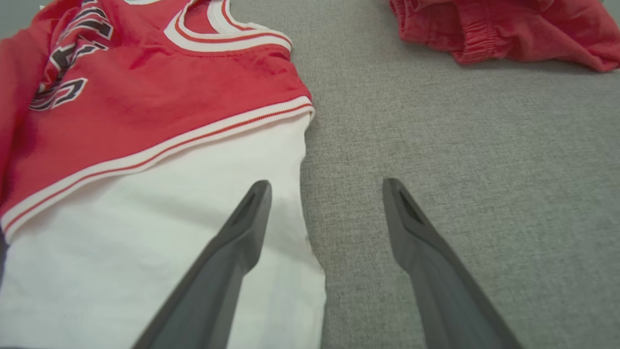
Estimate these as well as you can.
### is the surface at [133, 149] closer than 10 centimetres to the camera
no

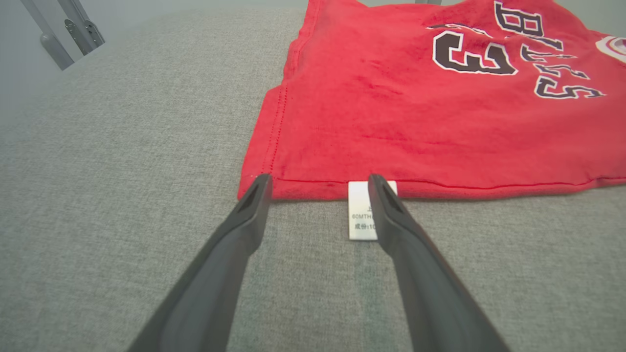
### is the surface at [304, 272] closer than 20 centimetres to the camera
yes

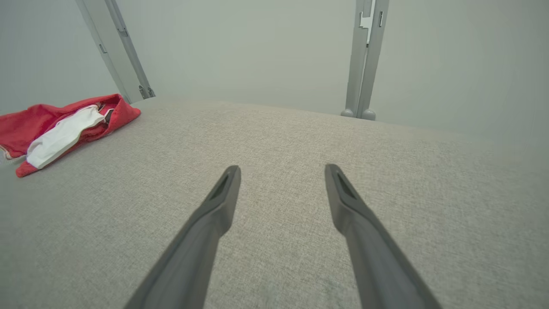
### is the surface at [351, 26] closer than 30 centimetres to the camera
no

